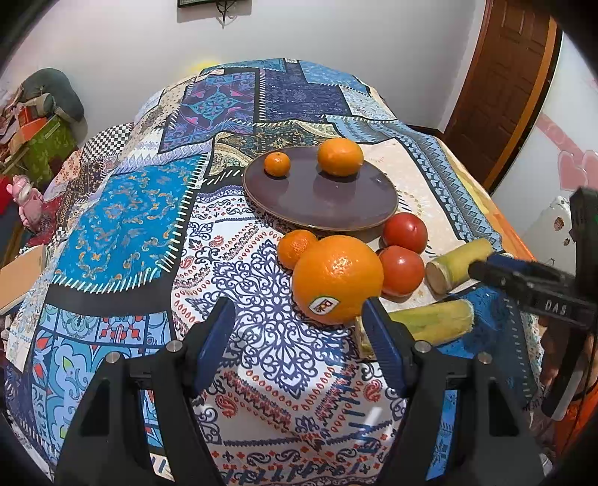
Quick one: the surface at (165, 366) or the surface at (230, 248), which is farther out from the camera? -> The surface at (230, 248)
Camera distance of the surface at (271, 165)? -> 0.279 m
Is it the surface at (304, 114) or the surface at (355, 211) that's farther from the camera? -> The surface at (304, 114)
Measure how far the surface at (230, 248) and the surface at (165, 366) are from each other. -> 0.165 m
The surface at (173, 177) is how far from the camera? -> 0.295 m
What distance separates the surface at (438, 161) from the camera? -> 0.330 m
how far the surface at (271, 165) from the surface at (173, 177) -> 0.152 m
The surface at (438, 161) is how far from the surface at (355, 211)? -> 0.219 m
